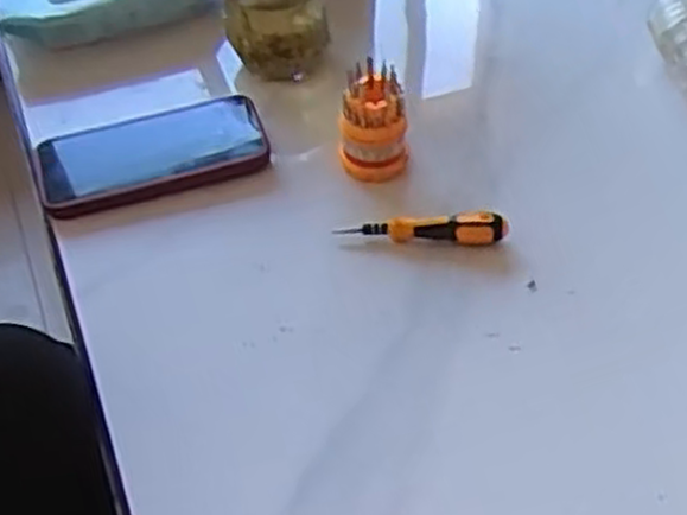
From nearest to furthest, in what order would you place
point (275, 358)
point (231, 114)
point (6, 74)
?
point (275, 358), point (231, 114), point (6, 74)

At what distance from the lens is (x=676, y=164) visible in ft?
2.243

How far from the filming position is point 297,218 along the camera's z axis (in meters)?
0.655

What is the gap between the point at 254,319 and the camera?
0.607 meters

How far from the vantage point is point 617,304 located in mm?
589

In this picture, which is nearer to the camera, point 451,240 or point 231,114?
point 451,240

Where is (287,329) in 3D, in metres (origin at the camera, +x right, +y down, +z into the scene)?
(-0.035, 0.045, 0.600)

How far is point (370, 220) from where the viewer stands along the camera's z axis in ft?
2.109

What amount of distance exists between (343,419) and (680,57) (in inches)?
16.12

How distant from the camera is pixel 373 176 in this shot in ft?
2.241

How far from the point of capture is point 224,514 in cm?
52.5

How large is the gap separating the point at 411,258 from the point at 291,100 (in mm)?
199

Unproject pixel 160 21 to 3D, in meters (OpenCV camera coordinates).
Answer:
(-0.159, -0.205, 0.831)

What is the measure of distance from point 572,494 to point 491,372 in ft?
0.290

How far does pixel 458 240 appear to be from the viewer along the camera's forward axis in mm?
631

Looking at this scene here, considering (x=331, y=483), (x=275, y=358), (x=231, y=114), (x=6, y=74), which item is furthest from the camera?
(x=6, y=74)

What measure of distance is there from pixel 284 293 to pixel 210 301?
4.8 centimetres

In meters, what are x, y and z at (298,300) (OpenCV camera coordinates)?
(-0.029, 0.028, 0.614)

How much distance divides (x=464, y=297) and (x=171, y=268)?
0.198 meters

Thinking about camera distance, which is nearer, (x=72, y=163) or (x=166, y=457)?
(x=166, y=457)

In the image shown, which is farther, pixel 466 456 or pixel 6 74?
pixel 6 74

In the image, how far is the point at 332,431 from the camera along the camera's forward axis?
0.545 m

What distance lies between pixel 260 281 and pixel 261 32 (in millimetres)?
220
